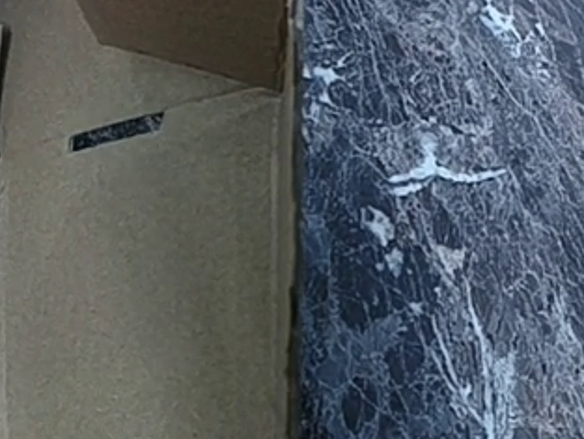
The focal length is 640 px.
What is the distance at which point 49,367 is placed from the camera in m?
0.149

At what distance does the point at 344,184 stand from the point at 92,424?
0.140 meters

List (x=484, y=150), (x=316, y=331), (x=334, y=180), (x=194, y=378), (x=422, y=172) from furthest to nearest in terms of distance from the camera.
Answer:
(x=484, y=150) > (x=422, y=172) > (x=334, y=180) > (x=316, y=331) > (x=194, y=378)

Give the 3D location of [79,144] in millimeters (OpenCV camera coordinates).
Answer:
(-53, -19, 153)

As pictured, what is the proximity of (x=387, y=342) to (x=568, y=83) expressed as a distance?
20.6cm

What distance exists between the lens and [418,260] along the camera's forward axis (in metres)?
0.251

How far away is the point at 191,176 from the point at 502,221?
183 millimetres

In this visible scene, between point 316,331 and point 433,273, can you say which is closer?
point 316,331

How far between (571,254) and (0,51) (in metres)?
0.263

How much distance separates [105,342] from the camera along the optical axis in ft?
0.468

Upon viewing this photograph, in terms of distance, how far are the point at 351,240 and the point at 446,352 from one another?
5.8 centimetres

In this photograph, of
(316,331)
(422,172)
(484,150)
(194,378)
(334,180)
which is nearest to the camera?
(194,378)

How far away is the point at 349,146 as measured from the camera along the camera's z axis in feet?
0.835

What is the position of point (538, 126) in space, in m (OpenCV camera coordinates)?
(0.127, -0.050, 0.314)

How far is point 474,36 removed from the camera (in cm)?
31.4

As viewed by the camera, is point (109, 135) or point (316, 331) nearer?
point (109, 135)

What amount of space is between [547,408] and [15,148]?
9.20 inches

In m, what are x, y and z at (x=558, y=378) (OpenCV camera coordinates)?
(0.121, 0.070, 0.265)

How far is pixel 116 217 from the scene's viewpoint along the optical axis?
0.477ft

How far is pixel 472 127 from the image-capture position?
0.290 m

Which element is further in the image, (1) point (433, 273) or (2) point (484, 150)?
(2) point (484, 150)

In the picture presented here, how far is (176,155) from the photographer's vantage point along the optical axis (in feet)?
0.460

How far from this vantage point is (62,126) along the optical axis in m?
0.157
